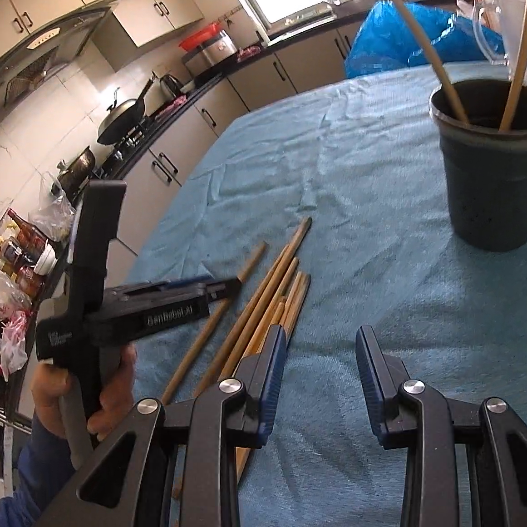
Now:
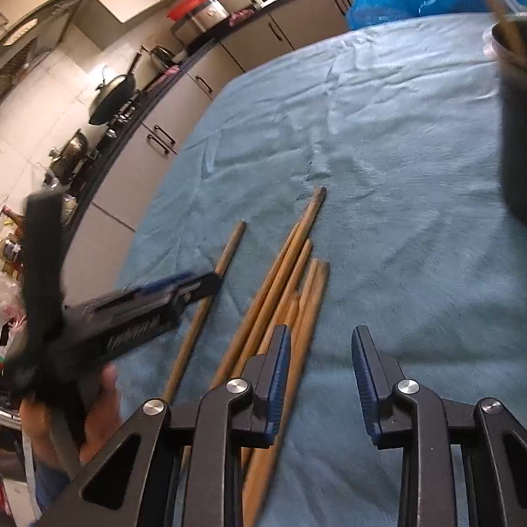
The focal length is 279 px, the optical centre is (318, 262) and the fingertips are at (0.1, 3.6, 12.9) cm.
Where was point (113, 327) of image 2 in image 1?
[151, 308]
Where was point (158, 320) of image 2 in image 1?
[191, 309]
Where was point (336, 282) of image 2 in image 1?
[315, 289]
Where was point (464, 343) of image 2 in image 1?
[413, 334]
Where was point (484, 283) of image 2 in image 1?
[431, 288]
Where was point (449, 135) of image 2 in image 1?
[414, 176]
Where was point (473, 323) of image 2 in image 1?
[421, 319]
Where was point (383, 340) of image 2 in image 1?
[348, 332]
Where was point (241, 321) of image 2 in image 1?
[236, 320]
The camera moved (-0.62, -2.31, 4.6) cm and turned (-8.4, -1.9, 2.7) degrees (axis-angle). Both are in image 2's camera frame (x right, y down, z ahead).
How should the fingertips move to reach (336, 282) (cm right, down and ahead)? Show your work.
Match in image 1: (315, 289)
Lens distortion: small
Corrected for the turn = (315, 289) rotated by (8.4, 1.9, -2.7) degrees = (325, 248)
Disparity in y = 248 − 282 = -34 px
Pixels from centre = 248 − 262 = -14 px
Depth = (focal length × move down − pixels from centre × move ahead) ÷ disparity = (279 × (-2.31) − (-14) × 4.6) ÷ (-34) = (-644.49 − (-64.4)) ÷ (-34) = -580.09 ÷ (-34) = 17.1 cm
Right of the camera = (x − centre x) × depth ÷ focal length = (336 − 318) × 17.1 ÷ 279 = 1.1 cm
Down from the camera = (y − centre y) × depth ÷ focal length = (282 − 262) × 17.1 ÷ 279 = 1.2 cm
From the fingertips = (right, down, depth) − fingertips = (1.1, 1.2, 17.1) − (0.1, 3.6, 12.9) = (1.0, -2.4, 4.2) cm
Would the fingertips close on that exact spot? no
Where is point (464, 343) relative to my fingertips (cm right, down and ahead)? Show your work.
Match in image 1: (413, 334)
Lens distortion: too large to triangulate
Depth ≈ 12.3 cm
Right of the camera ≈ 7.4 cm
Down from the camera ≈ 4.1 cm
From the fingertips = (right, down, depth) − fingertips = (7.4, 4.1, 12.3) − (0.1, 3.6, 12.9) = (7.3, 0.5, -0.6) cm
Would the fingertips close on that exact spot? no
